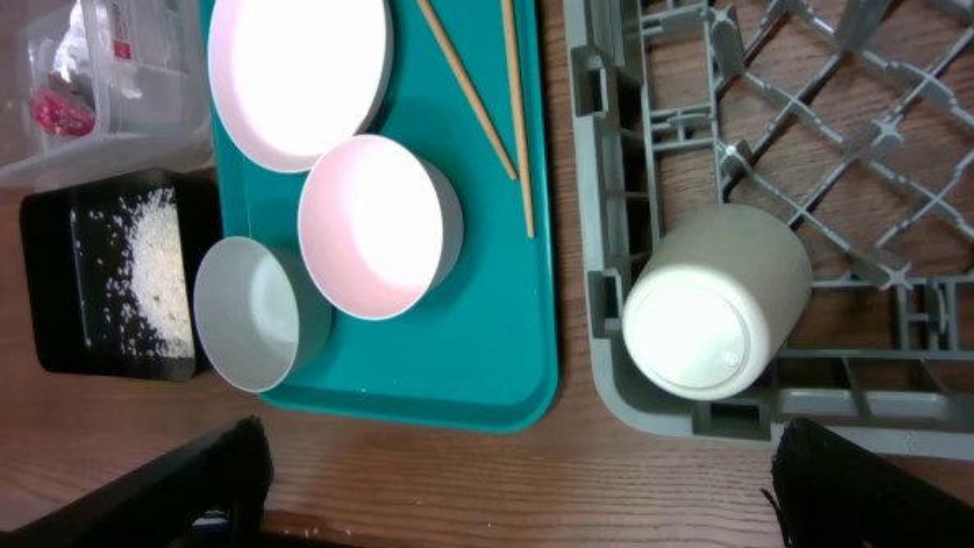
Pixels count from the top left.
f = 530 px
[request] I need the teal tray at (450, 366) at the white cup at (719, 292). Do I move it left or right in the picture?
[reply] Right.
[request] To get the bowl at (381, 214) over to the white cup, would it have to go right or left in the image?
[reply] Right.
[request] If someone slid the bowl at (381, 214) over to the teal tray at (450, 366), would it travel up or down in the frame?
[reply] Down.
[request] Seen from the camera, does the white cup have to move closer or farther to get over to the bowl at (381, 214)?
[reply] Farther.
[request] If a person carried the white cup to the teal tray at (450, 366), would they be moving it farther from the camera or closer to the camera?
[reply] Farther.
